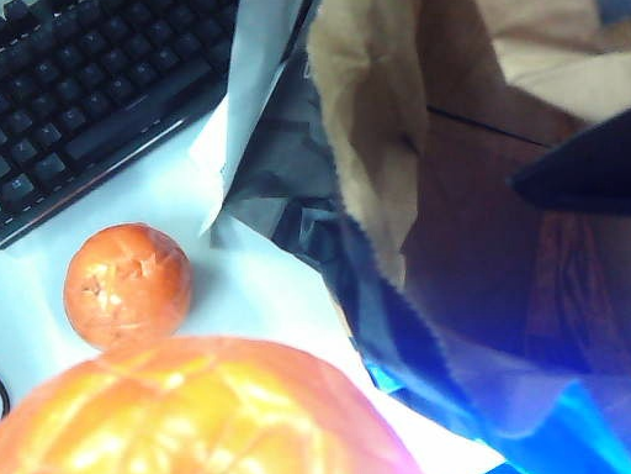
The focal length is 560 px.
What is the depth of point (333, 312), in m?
0.38
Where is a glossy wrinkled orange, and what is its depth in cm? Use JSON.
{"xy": [127, 293], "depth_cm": 31.2}
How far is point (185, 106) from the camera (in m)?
0.40
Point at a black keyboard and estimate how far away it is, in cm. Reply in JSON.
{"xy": [72, 83], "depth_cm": 38.4}
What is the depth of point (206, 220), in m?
0.39
